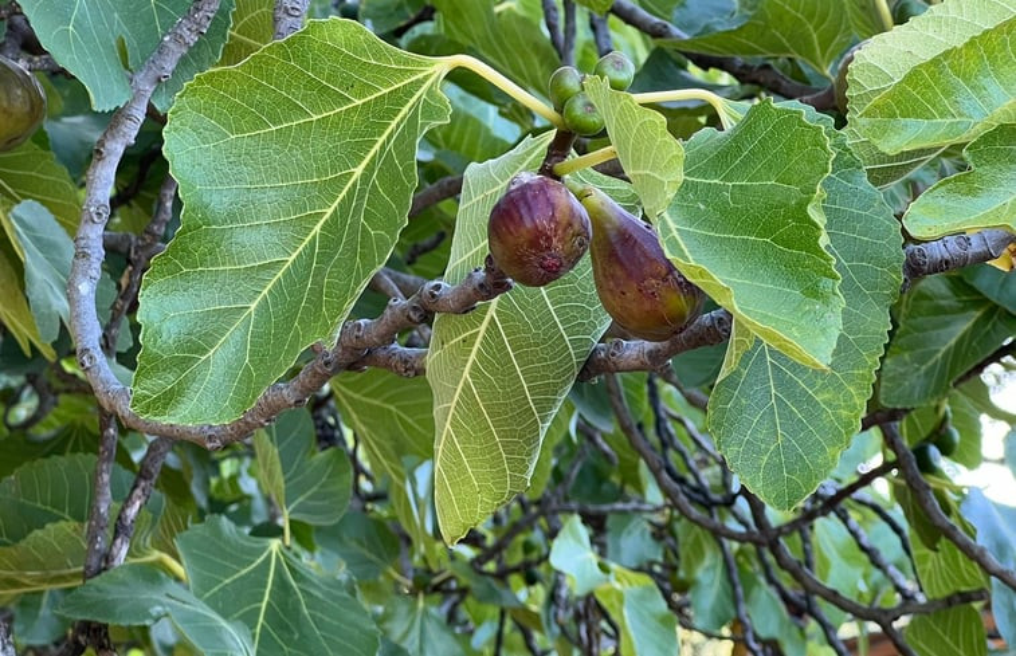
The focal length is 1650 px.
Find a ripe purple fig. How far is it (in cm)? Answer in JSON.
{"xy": [636, 272], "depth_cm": 51.6}
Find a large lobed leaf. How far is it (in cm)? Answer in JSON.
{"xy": [499, 362], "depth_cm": 58.7}
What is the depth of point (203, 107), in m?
0.53
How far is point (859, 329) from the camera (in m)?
0.54
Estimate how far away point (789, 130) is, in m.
0.48
